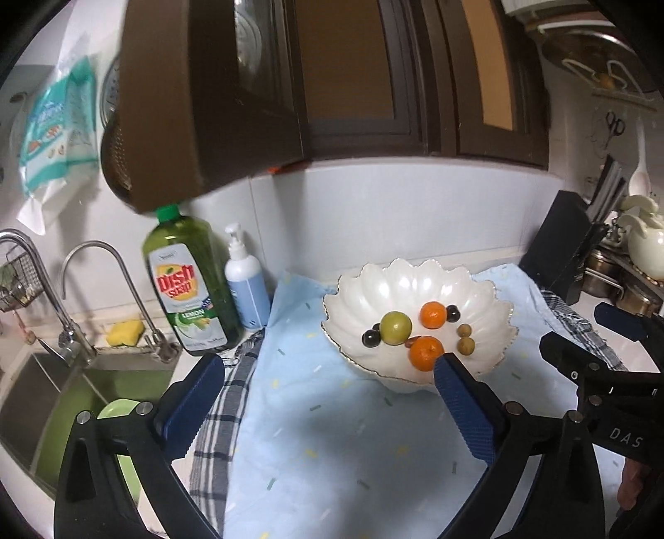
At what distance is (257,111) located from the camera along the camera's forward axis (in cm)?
17.5

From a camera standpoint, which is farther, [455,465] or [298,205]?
[298,205]

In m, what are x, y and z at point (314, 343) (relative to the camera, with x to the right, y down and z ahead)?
(-0.023, 0.097, 0.393)

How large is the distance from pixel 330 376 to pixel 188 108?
0.330 meters

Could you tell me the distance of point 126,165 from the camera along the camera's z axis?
0.345 ft

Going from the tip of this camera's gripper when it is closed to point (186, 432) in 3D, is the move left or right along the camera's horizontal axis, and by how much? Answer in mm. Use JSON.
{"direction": "left", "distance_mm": 50}

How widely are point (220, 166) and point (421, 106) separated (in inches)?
20.77

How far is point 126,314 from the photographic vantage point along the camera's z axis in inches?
17.40

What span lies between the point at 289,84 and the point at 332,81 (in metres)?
0.219

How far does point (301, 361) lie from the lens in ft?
1.189

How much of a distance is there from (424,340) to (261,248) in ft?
0.991

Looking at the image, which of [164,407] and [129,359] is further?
[129,359]

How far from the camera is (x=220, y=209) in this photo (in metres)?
0.385

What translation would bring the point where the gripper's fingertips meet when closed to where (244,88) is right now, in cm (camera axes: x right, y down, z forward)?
(-6.5, -18.3, 1.5)

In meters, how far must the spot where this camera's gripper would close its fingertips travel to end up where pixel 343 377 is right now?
0.217

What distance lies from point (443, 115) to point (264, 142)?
1.379ft

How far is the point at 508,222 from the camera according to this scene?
1.542 ft

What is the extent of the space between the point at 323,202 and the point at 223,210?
0.169 metres

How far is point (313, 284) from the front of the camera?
45.5 centimetres

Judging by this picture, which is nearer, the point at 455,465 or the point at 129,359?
the point at 455,465

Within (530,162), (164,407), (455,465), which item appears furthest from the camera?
(530,162)

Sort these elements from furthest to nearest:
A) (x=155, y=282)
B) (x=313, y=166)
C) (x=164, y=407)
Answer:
1. (x=313, y=166)
2. (x=155, y=282)
3. (x=164, y=407)

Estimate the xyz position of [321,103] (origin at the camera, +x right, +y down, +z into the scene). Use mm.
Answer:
(-17, -381, 448)

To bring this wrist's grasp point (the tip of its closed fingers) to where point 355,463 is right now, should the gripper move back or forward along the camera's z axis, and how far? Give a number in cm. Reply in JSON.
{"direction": "forward", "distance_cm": 8.8}

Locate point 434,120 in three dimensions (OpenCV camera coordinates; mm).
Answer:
(224, -344, 429)

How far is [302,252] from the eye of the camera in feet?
1.464

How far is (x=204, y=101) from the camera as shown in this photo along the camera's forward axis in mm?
101
